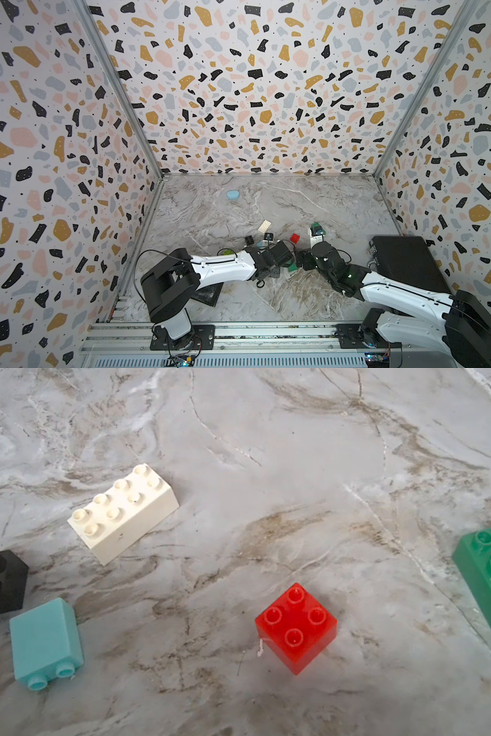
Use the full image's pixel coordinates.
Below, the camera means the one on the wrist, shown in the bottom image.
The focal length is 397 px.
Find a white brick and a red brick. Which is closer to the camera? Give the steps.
White brick: pixel (125, 512), depth ≈ 25.5 cm
Red brick: pixel (295, 626), depth ≈ 20.7 cm
Depths: 20.7 < 25.5
Closer: red brick
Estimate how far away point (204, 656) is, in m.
0.225
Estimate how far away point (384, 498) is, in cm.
26.1
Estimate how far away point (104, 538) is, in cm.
24.9
